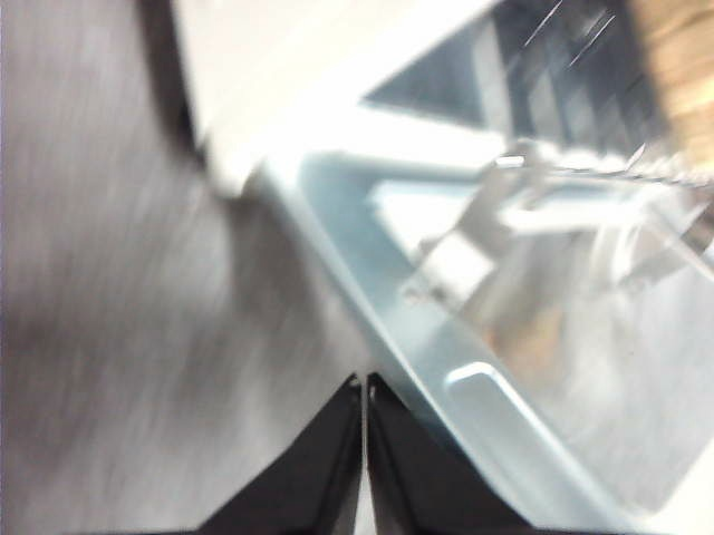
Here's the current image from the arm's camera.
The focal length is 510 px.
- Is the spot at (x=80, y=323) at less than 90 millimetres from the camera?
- No.
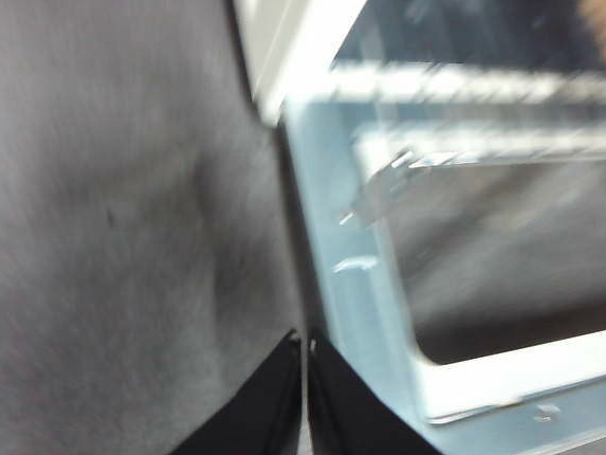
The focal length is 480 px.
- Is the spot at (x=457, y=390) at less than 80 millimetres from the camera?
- No.
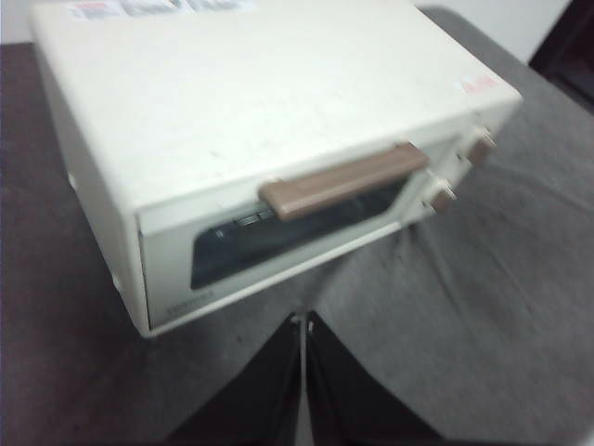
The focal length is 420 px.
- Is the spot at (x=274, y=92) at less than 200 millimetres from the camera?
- No.
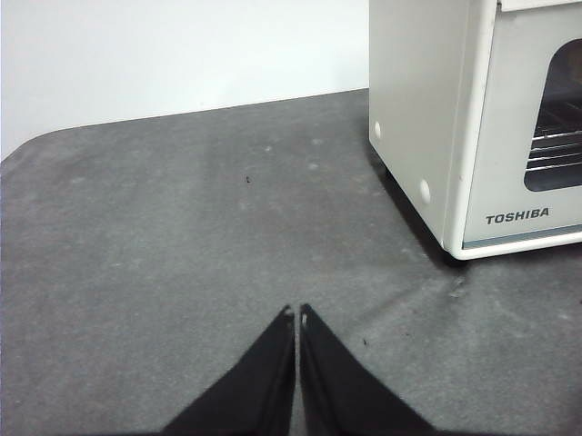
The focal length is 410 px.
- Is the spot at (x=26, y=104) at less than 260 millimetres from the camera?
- No.
